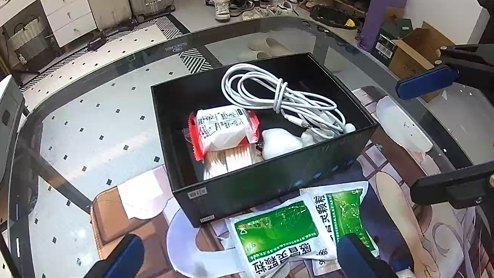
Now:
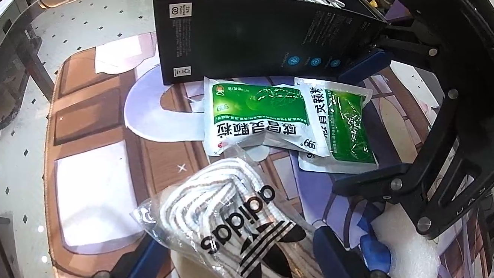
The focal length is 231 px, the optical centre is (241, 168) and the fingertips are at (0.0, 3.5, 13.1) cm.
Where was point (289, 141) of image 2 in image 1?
[307, 257]
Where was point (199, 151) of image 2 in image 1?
out of view
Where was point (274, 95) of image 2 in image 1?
[286, 218]
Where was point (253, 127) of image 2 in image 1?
[279, 259]
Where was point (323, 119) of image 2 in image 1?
[329, 228]
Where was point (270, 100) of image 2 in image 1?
[284, 224]
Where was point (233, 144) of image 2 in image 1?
[269, 276]
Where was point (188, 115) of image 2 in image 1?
[222, 253]
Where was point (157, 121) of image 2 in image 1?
[200, 263]
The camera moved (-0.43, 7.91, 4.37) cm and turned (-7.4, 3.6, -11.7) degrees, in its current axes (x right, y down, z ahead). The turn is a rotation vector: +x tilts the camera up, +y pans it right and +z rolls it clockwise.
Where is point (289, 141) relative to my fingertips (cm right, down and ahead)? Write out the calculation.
Same point in image 1: (307, 257)
Lens distortion: too large to triangulate
Depth by eye ≈ 14.4 cm
Right of the camera = (x - centre x) × depth / focal length = (289 - 241) × 14.4 / 231 = 3.0 cm
Down from the camera = (y - centre y) × depth / focal length = (141 - 168) × 14.4 / 231 = -1.7 cm
Offset = (right, down, depth) - fingertips = (3.0, -1.7, 14.4) - (0.0, 3.5, 13.1) = (3.0, -5.2, 1.3) cm
Between the fingers? no
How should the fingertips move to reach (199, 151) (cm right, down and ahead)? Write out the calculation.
Same point in image 1: out of view, so can't triangulate
Depth by eye ≈ 14.3 cm
Right of the camera = (x - centre x) × depth / focal length = (199 - 241) × 14.3 / 231 = -2.6 cm
Down from the camera = (y - centre y) × depth / focal length = (151 - 168) × 14.3 / 231 = -1.1 cm
Offset = (right, down, depth) - fingertips = (-2.6, -1.1, 14.3) - (0.0, 3.5, 13.1) = (-2.6, -4.6, 1.2) cm
Between the fingers? no
